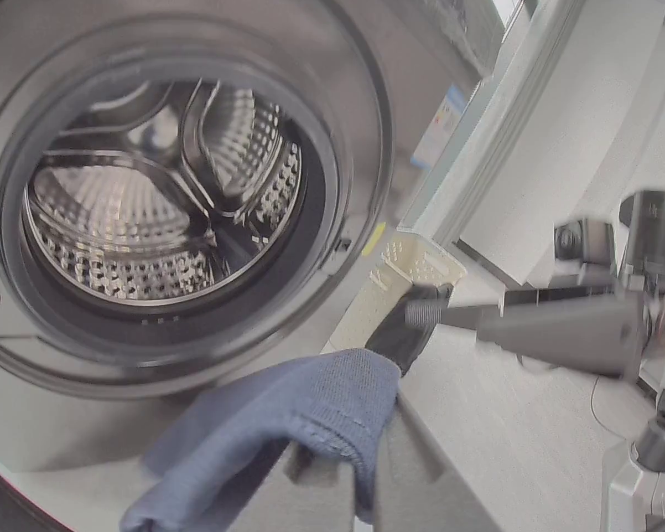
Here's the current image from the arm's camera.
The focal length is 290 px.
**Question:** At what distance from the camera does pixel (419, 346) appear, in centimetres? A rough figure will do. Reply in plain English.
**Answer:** Pixel (419, 346) is at a depth of 77 centimetres.

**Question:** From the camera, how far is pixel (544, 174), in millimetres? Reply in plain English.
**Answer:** Measured from the camera, pixel (544, 174) is 1840 millimetres away.

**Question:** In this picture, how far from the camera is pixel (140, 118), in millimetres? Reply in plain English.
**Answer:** Pixel (140, 118) lies at roughly 346 millimetres from the camera.

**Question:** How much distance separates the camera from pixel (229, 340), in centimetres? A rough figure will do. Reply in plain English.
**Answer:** The estimated depth of pixel (229, 340) from the camera is 36 centimetres.

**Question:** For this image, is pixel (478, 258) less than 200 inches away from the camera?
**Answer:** yes

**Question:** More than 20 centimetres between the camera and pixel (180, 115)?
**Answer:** yes

